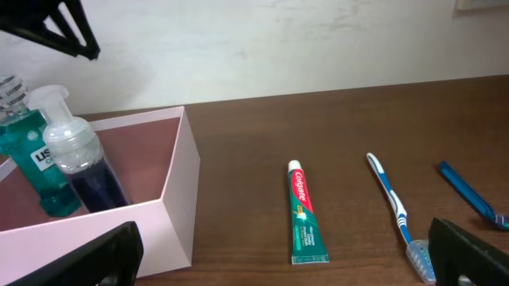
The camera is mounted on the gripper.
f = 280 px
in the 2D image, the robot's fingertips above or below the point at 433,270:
above
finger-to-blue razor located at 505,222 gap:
0.289 metres
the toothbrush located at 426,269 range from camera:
0.085 metres
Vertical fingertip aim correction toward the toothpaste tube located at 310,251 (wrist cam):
down
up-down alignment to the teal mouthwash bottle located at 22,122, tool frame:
down 0.047 metres
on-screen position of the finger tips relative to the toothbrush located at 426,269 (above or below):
above
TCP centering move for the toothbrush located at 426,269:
right 0.045 metres and down 0.002 metres
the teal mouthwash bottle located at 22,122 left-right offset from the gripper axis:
left 0.283 metres
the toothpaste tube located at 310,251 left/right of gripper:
right
